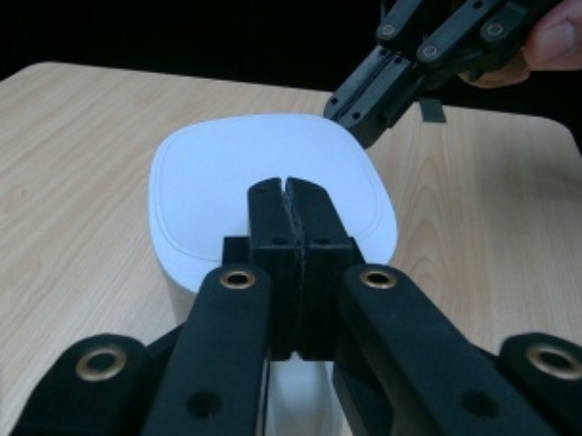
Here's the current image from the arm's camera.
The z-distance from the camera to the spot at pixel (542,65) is 16.8 centimetres.
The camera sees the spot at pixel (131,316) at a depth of 22.9 centimetres.
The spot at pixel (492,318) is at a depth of 23.8 centimetres.
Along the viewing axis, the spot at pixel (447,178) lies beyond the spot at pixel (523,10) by 17.5 centimetres.
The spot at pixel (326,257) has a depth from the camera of 8.4 centimetres.
